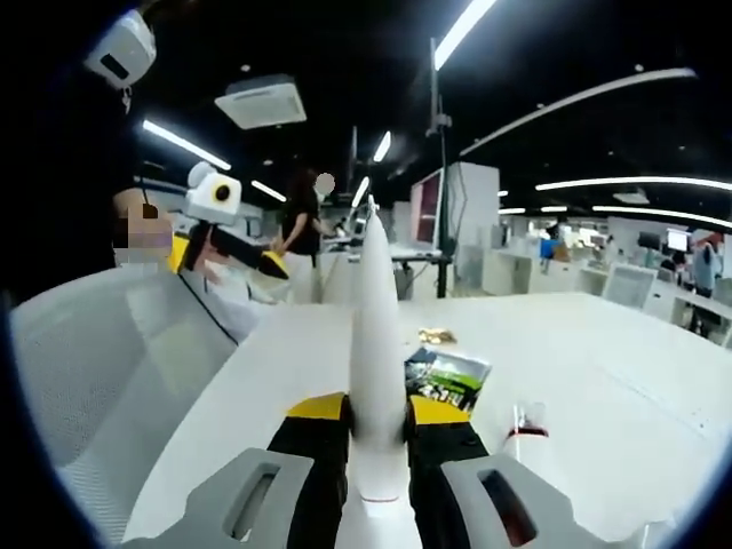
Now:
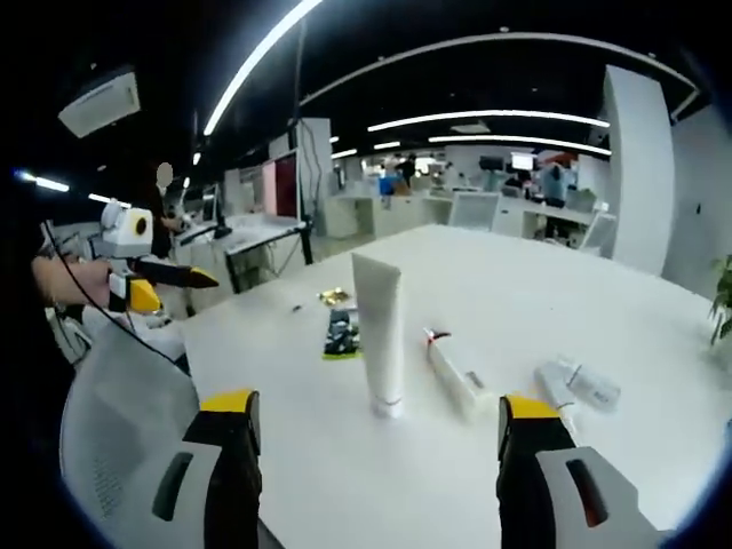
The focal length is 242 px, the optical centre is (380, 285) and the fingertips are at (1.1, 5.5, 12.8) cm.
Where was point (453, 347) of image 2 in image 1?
[542, 454]
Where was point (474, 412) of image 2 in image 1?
out of view
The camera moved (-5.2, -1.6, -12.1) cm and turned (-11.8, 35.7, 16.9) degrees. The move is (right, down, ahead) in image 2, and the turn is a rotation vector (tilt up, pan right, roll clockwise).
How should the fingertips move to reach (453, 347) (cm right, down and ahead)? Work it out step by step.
Same point in image 1: (542, 454)
Lens distortion: too large to triangulate
Depth ≈ 30.6 cm
Right of the camera ≈ 9.8 cm
Down from the camera ≈ 8.2 cm
From the fingertips = (right, down, depth) − fingertips = (9.8, 8.2, 30.6) − (1.1, 5.5, 12.8) = (8.7, 2.7, 17.8) cm
Between the fingers? no
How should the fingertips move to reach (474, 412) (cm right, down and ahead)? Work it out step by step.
Same point in image 1: out of view, so can't triangulate
Depth ≈ 24.1 cm
Right of the camera ≈ 11.0 cm
Down from the camera ≈ 14.9 cm
From the fingertips = (right, down, depth) − fingertips = (11.0, 14.9, 24.1) − (1.1, 5.5, 12.8) = (9.9, 9.4, 11.3) cm
Between the fingers? no
